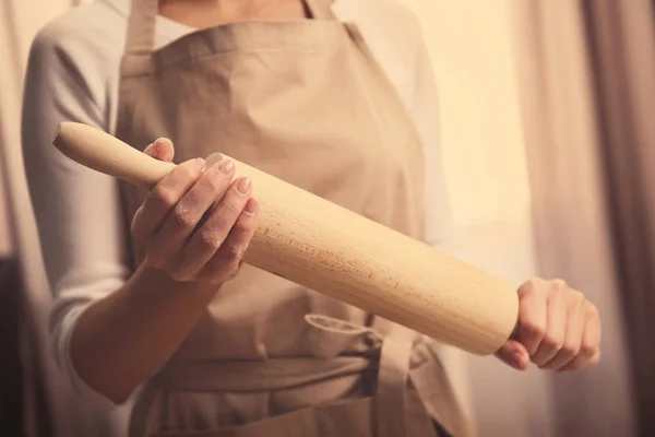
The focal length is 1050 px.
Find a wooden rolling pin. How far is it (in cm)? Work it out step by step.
Position in the image: (338, 250)
Endpoints: (60, 129), (512, 329)
Size in pixels = √((512 − 60)² + (329 − 129)²) = 494 px
True size ≈ 36.0 cm
Distance from the camera = focal length × true size / size in pixels = 1050 × 36.0 / 494 = 76.5 cm
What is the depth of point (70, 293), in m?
0.903
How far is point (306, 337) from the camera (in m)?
0.915
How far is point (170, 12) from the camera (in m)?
0.973
